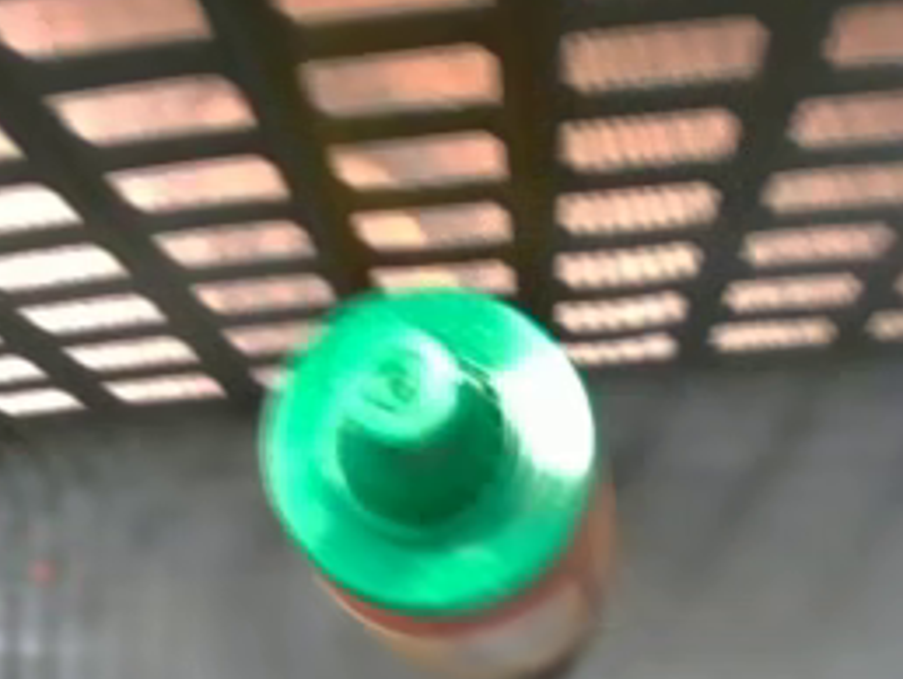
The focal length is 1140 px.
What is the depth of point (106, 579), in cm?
30.0
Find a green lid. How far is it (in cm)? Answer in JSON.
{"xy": [425, 446], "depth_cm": 15.8}
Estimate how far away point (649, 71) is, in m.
0.16
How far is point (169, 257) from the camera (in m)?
0.21
